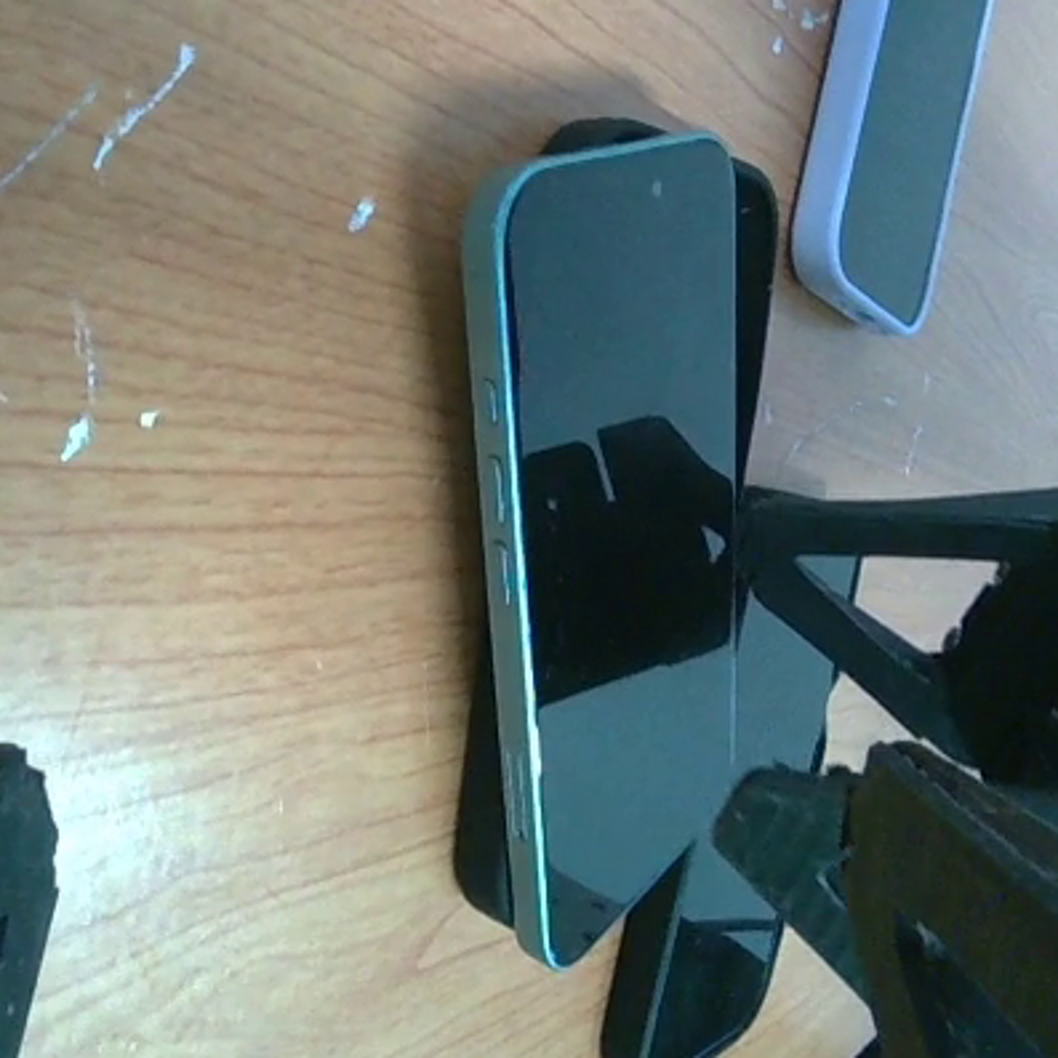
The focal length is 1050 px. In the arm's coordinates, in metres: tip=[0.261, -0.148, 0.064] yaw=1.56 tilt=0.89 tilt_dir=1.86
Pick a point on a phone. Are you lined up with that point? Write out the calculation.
Phone: pixel (598, 249)
Spot straight below the gripper: (105, 645)
Error right in the picture ≈ 0.078 m
Error up in the picture ≈ 0.048 m
Picture right, in the arm's axes = (cos(yaw), sin(yaw)) = (cos(1.56), sin(1.56)) = (0.011, 1.000)
Picture up, in the arm's axes = (-sin(yaw), cos(yaw)) = (-1.000, 0.011)
Move = error right × picture right + error up × picture up = 0.078 × (0.011, 1.000) + 0.048 × (-1.000, 0.011) = (-0.047, 0.079) m
Goal = tip + move = (0.261, -0.148) + (-0.047, 0.079) = (0.214, -0.069) m
Length of the move = √((-0.047)² + 0.079²) = 0.092 m
Lined up (within 0.02 m)? 0.092 ≥ 0.02, so no
